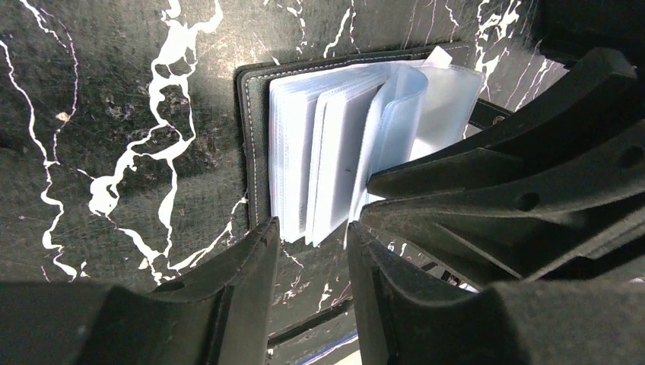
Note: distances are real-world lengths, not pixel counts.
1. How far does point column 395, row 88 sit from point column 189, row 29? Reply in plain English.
The distance from point column 189, row 29 to point column 395, row 88 is 10.5 centimetres.
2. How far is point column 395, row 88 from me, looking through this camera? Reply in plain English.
The camera is separated from point column 395, row 88 by 17.6 centimetres.
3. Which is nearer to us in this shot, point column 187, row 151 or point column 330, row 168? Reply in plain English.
Between point column 330, row 168 and point column 187, row 151, the nearer to the camera turns out to be point column 187, row 151.
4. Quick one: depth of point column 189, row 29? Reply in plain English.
In camera coordinates, point column 189, row 29 has a depth of 12.2 centimetres.
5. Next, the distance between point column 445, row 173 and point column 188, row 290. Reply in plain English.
Straight-line distance, point column 445, row 173 to point column 188, row 290: 13.8 centimetres.
